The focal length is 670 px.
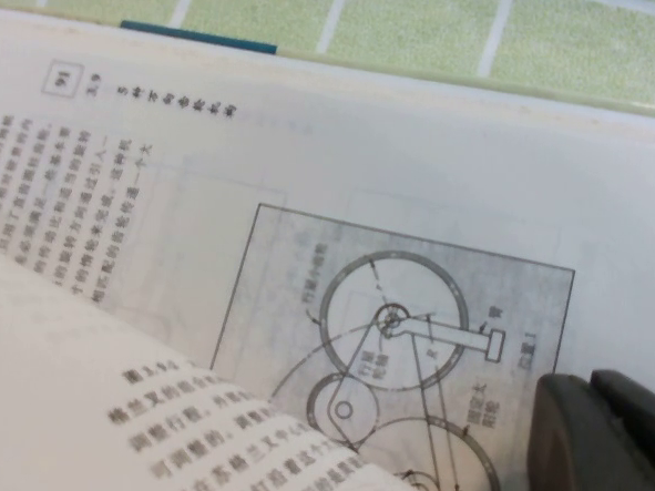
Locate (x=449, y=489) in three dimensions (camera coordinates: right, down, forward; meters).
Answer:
(0.023, 0.047, 0.129)

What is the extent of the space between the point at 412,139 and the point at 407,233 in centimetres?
2.2

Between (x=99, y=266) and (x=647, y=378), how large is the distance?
4.71 inches

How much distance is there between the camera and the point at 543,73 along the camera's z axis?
0.163 metres

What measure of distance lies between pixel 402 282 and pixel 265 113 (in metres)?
0.053

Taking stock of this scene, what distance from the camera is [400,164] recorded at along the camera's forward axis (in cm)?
14.9

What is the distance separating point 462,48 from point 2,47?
0.121 m

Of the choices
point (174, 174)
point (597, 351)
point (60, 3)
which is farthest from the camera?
point (60, 3)

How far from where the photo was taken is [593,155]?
0.142 metres

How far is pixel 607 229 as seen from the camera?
0.137 metres

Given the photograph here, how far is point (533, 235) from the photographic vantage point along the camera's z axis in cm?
13.9

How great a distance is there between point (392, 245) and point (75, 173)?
81 mm

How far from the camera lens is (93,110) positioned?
17.0cm

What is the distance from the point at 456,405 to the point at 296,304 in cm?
3.9

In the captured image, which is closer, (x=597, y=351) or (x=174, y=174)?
(x=597, y=351)

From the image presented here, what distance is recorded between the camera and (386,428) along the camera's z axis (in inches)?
5.28

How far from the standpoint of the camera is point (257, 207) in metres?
0.153

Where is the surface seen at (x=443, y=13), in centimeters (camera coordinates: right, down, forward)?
(2.9, -5.9, 17.3)

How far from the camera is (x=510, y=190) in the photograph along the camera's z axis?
0.142 metres

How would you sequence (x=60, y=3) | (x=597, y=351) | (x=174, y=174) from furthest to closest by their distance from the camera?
(x=60, y=3) > (x=174, y=174) > (x=597, y=351)

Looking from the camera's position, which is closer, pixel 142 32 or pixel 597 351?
pixel 597 351

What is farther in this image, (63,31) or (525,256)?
(63,31)

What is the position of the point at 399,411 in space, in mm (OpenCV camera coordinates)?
(15, 34, 135)
